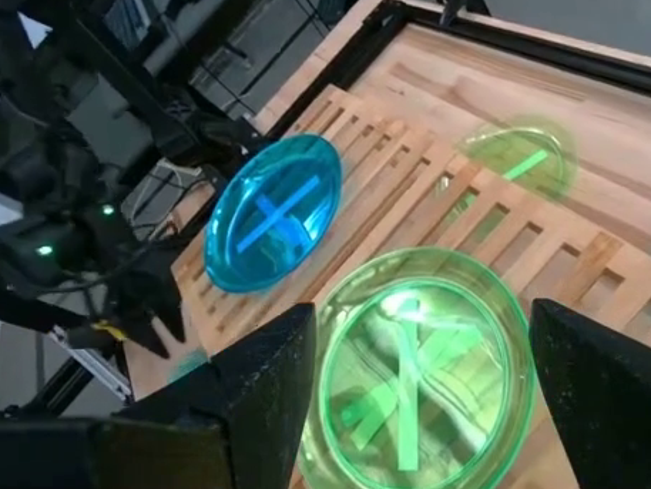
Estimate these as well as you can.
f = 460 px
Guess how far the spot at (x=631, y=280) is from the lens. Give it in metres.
0.219 metres
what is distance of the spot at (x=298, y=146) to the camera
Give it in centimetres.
43.2 centimetres
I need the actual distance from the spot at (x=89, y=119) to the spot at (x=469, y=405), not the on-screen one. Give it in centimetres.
133.8 centimetres
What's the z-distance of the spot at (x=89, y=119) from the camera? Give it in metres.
1.299 metres
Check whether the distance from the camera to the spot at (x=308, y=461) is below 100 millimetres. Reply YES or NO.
NO
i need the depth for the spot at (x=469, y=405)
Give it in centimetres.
23.5 centimetres
